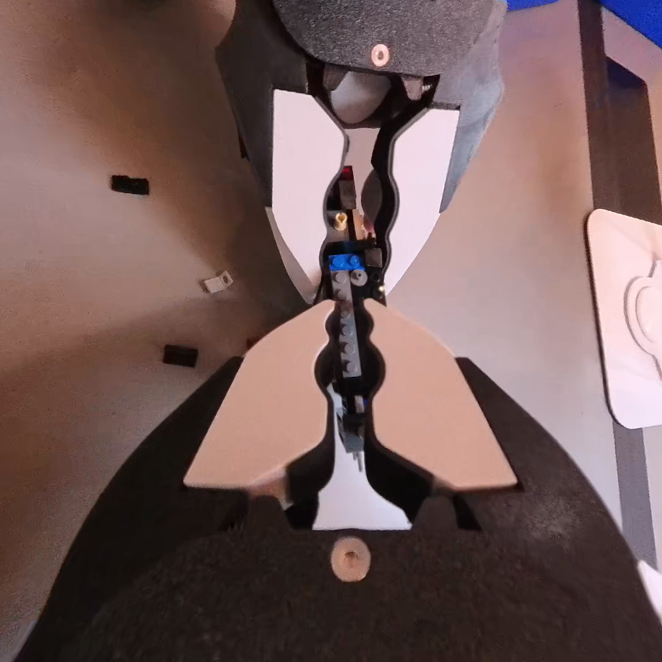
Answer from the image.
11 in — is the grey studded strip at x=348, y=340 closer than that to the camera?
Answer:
Yes.
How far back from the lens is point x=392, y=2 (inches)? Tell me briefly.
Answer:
About 4 in from the camera.
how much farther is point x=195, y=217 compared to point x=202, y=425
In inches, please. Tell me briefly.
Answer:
Approximately 5 in.
